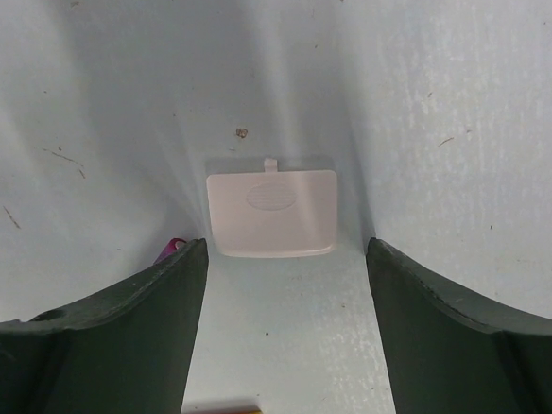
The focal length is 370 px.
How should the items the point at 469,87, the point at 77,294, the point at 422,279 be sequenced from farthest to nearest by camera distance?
1. the point at 77,294
2. the point at 469,87
3. the point at 422,279

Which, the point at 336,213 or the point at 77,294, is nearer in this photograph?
the point at 336,213

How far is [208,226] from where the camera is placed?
15.2 cm

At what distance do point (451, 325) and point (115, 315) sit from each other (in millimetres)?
69

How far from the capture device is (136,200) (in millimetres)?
150

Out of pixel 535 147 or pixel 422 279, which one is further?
pixel 535 147

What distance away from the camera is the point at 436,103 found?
0.412 ft

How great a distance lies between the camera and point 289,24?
0.392ft

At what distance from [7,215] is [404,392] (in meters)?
0.166

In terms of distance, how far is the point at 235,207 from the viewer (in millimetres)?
147

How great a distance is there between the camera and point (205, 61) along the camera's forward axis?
0.415 ft

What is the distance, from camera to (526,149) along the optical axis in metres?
0.129

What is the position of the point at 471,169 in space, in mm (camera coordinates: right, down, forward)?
(73, -14, 134)

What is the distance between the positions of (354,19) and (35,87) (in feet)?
0.375

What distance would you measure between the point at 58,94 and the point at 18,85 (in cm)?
1.4

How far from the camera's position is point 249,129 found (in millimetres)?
134

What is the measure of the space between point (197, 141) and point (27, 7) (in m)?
0.069

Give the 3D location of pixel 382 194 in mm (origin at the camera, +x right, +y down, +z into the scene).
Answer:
(41, -5, 141)

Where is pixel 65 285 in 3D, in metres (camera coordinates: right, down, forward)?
(-0.095, 0.036, 0.170)

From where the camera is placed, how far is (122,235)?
157 mm

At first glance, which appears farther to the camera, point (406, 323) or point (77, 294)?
point (77, 294)

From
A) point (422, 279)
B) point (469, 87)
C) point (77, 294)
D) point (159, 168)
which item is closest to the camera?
point (422, 279)
